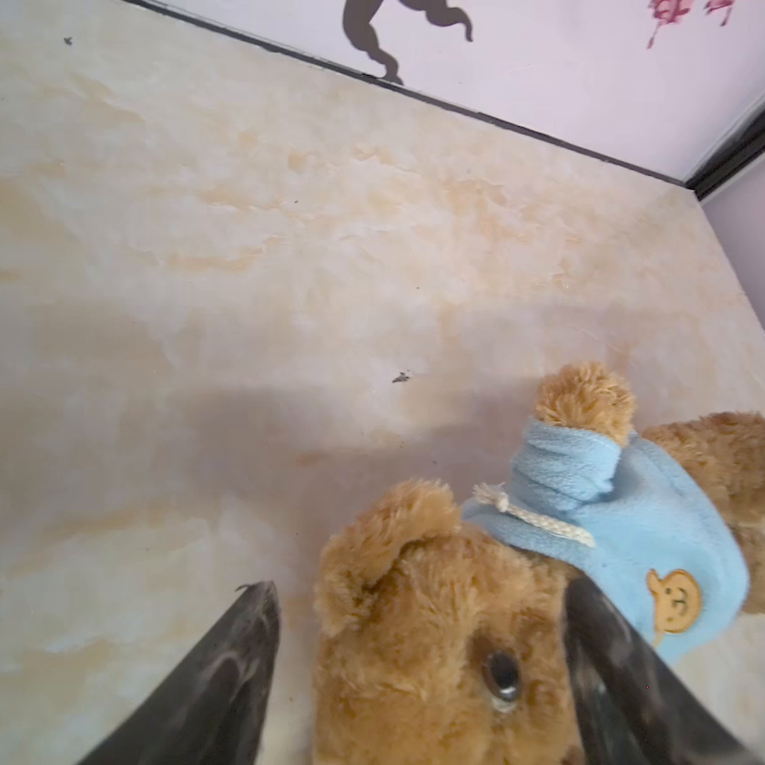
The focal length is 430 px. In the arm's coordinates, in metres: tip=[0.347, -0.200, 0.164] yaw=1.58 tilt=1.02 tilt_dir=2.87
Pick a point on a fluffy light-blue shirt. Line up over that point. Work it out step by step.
Fluffy light-blue shirt: at (629, 495)
Spot straight below the gripper: (326, 612)
Error right in the image ≈ 0.142 m
Error up in the image ≈ 0.048 m
Image right, in the arm's axes = (cos(yaw), sin(yaw)) = (cos(1.58), sin(1.58)) = (-0.009, 1.000)
Image up, in the arm's axes = (-sin(yaw), cos(yaw)) = (-1.000, -0.009)
Move = error right * image right + error up * image up = 0.142 * (-0.009, 1.000) + 0.048 * (-1.000, -0.009) = (-0.049, 0.142) m
New position = tip + move = (0.347, -0.200) + (-0.049, 0.142) = (0.298, -0.058) m
Length of the move = sqrt((-0.049)^2 + 0.142^2) = 0.150 m
Lined up already (within 0.02 m)? 0.150 >= 0.02, so no
